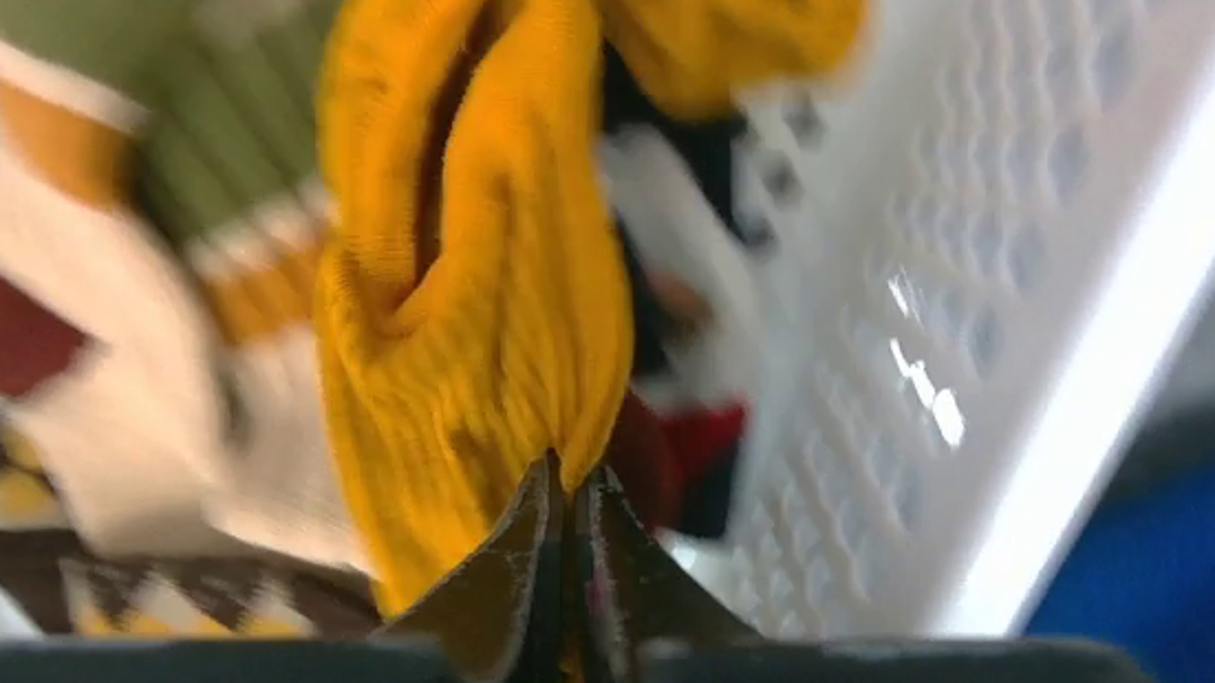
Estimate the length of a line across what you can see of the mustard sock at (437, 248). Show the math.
Actual span ≈ 4.8 cm
Endpoints: (322, 261), (611, 229)
Span in pixels = √((611 − 322)² + (261 − 229)²) = 291 px
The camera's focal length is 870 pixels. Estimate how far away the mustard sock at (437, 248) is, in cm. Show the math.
Distance from the camera = focal length × actual span / span in pixels = 870 × 4.8 / 291 = 14.4 cm
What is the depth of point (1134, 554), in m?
0.154
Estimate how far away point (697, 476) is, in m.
0.168
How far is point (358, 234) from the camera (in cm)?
14.0
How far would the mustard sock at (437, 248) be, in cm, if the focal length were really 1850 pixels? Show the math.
Distance from the camera = focal length × actual span / span in pixels = 1850 × 4.8 / 291 = 30.5 cm
